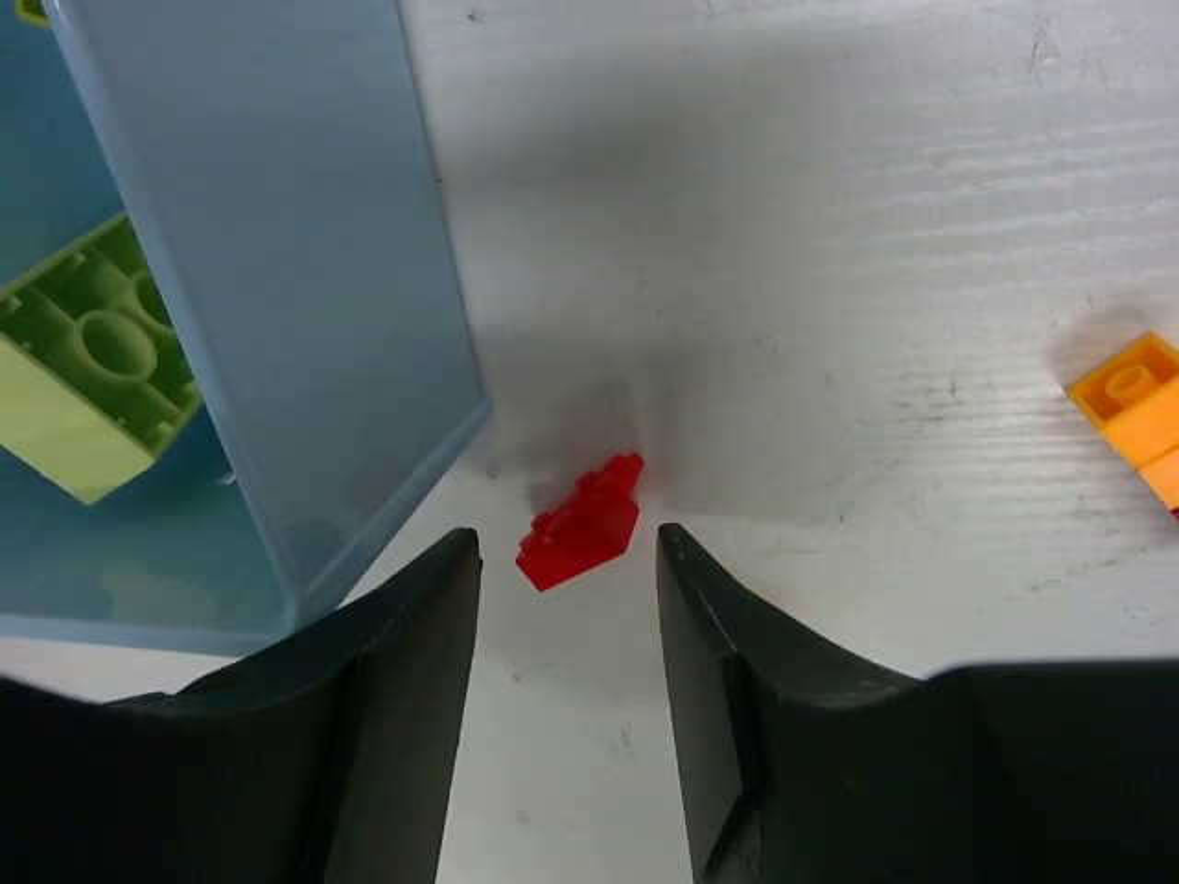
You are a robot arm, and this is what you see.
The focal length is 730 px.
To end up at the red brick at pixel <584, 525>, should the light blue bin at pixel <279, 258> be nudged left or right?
right
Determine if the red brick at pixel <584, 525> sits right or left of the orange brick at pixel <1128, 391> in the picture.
left
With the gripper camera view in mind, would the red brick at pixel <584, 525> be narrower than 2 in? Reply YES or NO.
YES
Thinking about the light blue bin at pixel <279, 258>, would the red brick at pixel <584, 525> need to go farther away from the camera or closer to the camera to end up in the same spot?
closer
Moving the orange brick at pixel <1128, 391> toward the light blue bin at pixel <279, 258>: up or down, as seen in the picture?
up
